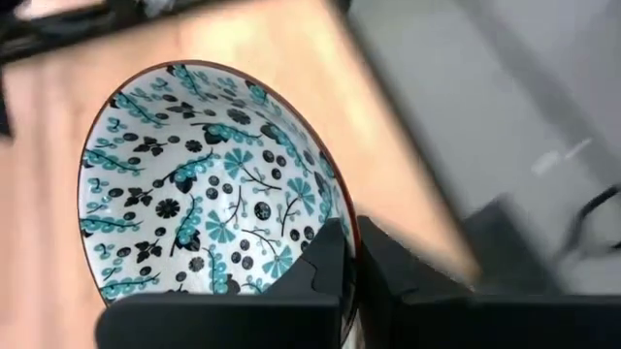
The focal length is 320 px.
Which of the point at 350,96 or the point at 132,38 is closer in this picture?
the point at 350,96

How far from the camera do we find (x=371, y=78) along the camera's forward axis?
54.9 centimetres

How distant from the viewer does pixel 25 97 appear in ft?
1.78

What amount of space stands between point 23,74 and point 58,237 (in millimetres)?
335

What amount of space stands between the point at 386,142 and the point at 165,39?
45.8 cm

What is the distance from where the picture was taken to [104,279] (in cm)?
15.0

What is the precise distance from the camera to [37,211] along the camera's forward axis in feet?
1.51

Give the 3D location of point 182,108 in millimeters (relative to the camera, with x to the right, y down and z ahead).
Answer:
(-60, -32, 147)

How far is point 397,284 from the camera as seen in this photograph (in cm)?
6.2

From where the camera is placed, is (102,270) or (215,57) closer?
(102,270)

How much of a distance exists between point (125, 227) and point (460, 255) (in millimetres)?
406

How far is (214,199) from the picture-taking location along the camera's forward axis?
0.17 metres

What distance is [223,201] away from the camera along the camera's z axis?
0.17m

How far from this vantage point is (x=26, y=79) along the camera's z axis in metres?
0.56

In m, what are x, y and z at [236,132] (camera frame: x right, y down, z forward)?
(-0.036, -0.021, 0.150)

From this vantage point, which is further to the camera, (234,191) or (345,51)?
(345,51)

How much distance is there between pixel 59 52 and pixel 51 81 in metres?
0.07
